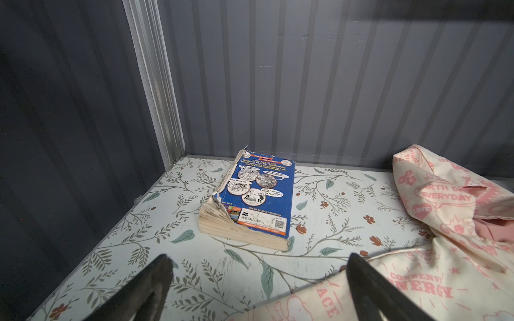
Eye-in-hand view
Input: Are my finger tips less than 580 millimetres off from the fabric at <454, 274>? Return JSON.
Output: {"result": true}
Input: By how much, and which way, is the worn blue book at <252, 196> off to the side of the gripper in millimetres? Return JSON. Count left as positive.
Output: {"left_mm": 7}
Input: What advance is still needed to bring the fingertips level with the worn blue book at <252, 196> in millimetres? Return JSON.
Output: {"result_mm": 173}
